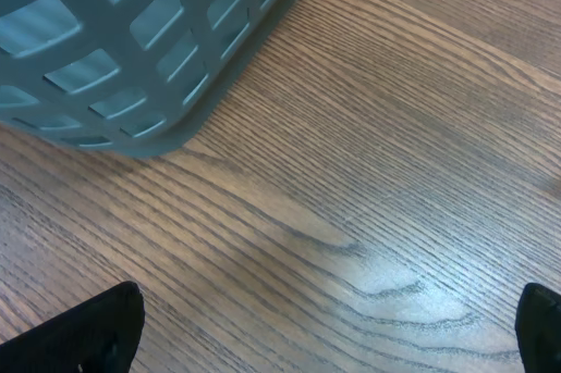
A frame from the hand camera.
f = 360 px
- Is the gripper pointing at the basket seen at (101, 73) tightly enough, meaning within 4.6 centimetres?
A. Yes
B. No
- B. No
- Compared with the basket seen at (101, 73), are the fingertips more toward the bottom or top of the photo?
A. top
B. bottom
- B. bottom
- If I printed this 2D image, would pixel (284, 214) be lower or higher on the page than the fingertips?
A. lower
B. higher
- B. higher
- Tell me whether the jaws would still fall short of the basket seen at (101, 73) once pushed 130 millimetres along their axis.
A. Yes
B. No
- B. No
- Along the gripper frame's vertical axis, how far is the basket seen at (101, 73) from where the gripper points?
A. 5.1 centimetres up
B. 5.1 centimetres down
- A. 5.1 centimetres up
